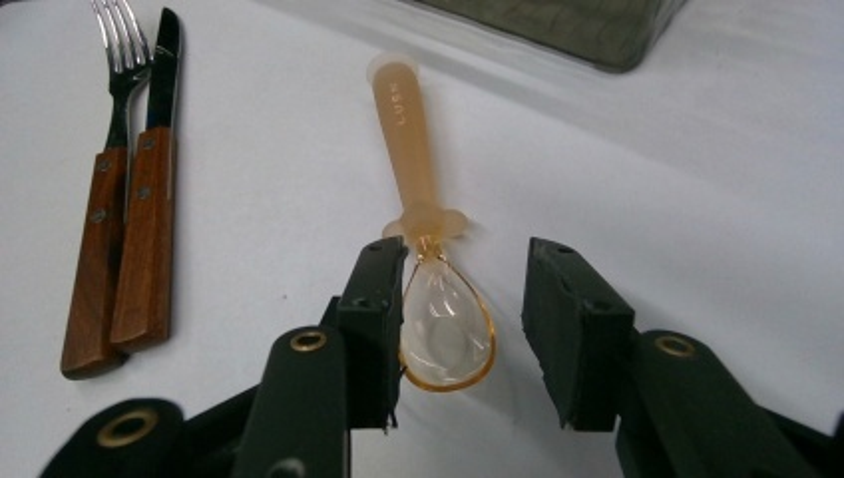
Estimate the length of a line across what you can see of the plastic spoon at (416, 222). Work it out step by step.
Real size ≈ 2.6 cm
Endpoints: (389, 226), (464, 216)
Apparent size = √((464 - 389)² + (226 - 216)²) = 76 px
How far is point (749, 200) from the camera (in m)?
0.130
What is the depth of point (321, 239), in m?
0.152
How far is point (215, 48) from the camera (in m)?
0.220
